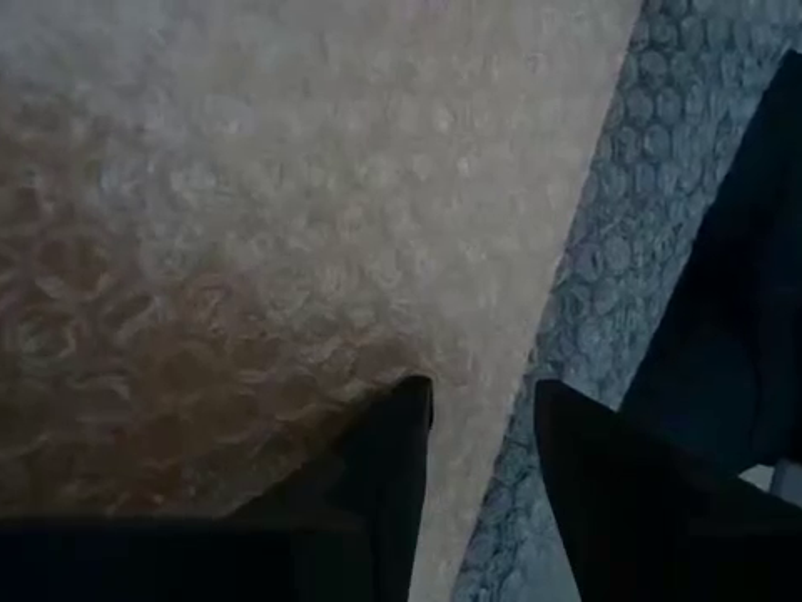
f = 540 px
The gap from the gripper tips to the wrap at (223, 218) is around 0.060 metres.
